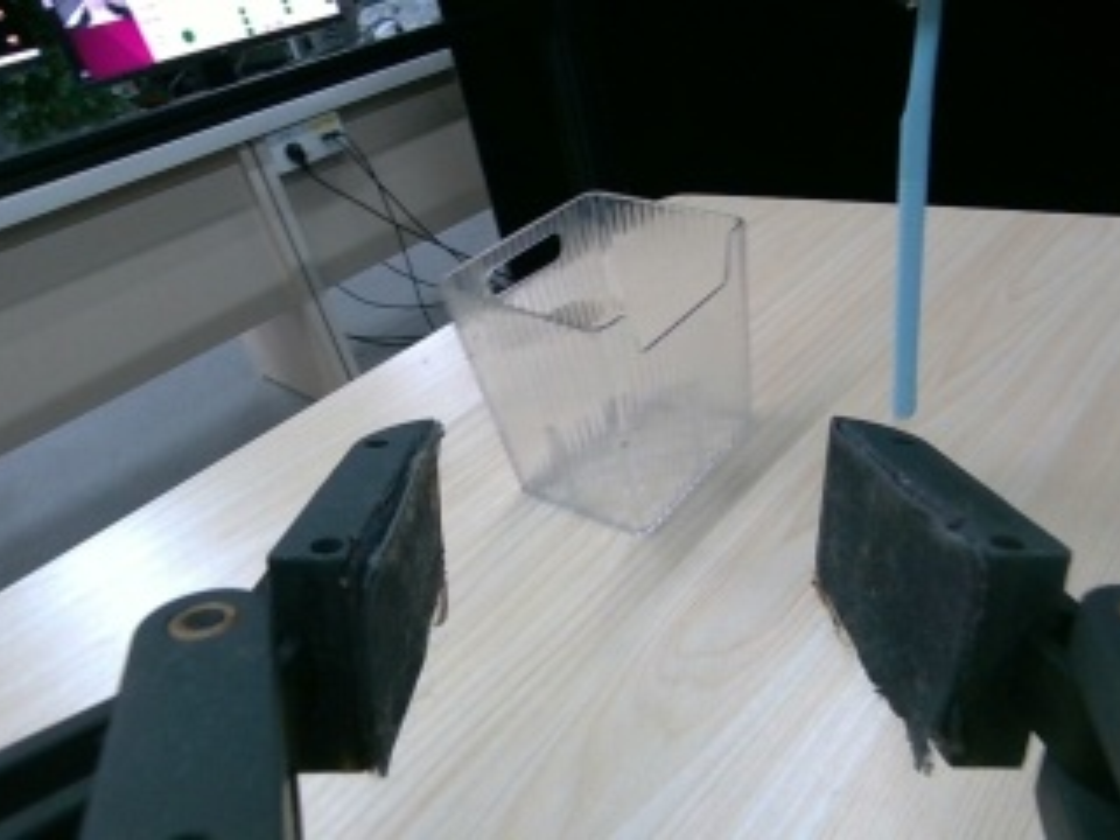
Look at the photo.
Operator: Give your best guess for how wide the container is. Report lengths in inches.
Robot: roughly 4.9 in
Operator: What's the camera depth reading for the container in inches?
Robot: roughly 11.2 in
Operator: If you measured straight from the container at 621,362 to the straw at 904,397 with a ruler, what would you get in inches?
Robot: roughly 4.0 in
